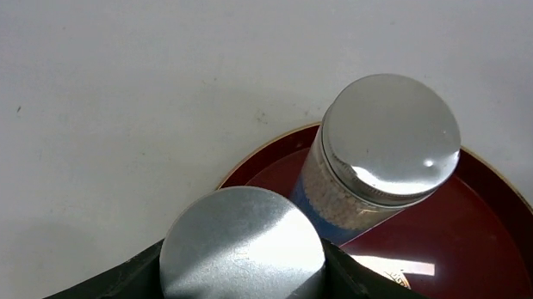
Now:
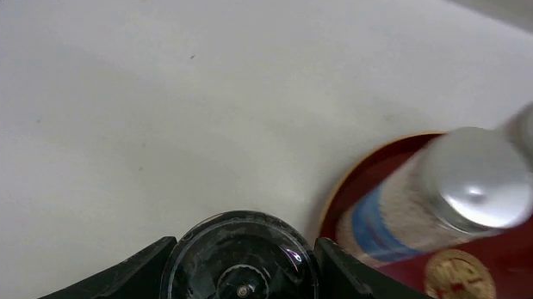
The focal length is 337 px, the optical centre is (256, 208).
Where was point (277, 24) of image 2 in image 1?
[112, 40]
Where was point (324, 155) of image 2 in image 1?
[188, 185]
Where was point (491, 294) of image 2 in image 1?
hidden
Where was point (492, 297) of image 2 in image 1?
out of view
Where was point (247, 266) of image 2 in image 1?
moved
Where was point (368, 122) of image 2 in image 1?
[235, 129]
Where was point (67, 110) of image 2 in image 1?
out of view
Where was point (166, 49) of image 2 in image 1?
out of view
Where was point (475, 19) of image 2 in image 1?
out of view
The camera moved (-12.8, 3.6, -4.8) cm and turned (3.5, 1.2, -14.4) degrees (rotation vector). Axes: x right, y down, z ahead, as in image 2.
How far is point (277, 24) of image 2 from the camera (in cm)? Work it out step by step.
Same point in image 1: (112, 40)
Lens distortion: small
With the camera's turn undone = (112, 40) rotated by (-3.5, -1.2, 14.4) degrees = (151, 33)
Shift in x = 151 - 277 = -126 px
Pixels from centre = 151 - 256 = -105 px
Depth = (focal length * move right - pixels from centre * move ahead) / shift = (337 * (-12.8) - (-105) * (-4.8)) / (-126) = (-4313.6 - 504) / (-126) = -4817.6 / (-126) = 38.2 cm
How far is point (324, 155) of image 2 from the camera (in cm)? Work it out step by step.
Same point in image 1: (188, 185)
Lens distortion: small
With the camera's turn undone = (188, 185) rotated by (-3.5, -1.2, 14.4) degrees = (186, 188)
Shift in x = 186 - 324 = -138 px
Pixels from centre = 186 - 256 = -70 px
Depth = (focal length * move right - pixels from centre * move ahead) / shift = (337 * (-12.8) - (-70) * (-4.8)) / (-138) = (-4313.6 - 336) / (-138) = -4649.6 / (-138) = 33.7 cm
